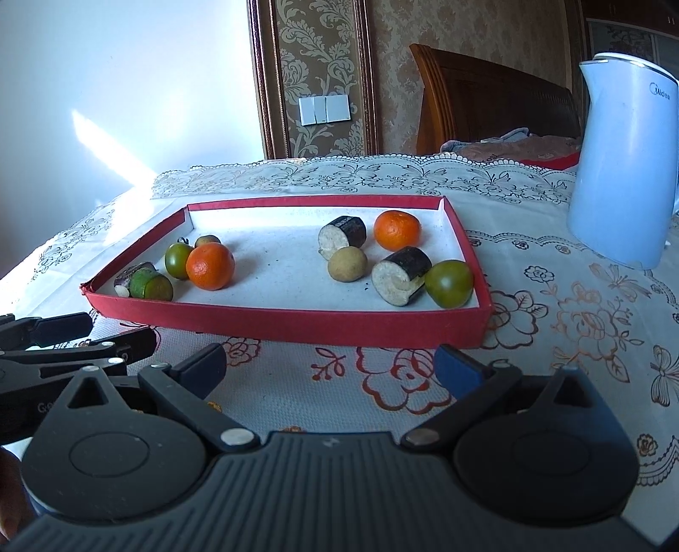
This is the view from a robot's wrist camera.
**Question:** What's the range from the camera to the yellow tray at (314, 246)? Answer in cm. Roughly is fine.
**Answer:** I don't see the yellow tray anywhere in the frame.

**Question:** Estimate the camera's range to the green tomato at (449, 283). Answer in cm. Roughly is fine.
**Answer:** approx. 20 cm

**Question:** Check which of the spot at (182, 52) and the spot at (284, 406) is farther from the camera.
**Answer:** the spot at (182, 52)

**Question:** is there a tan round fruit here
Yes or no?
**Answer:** yes

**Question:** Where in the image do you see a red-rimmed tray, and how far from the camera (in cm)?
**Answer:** (297, 325), 19 cm

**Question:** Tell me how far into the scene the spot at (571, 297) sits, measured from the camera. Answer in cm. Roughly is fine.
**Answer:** approx. 21 cm

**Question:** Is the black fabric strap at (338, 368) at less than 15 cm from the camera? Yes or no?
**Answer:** I can't find the black fabric strap in this picture.

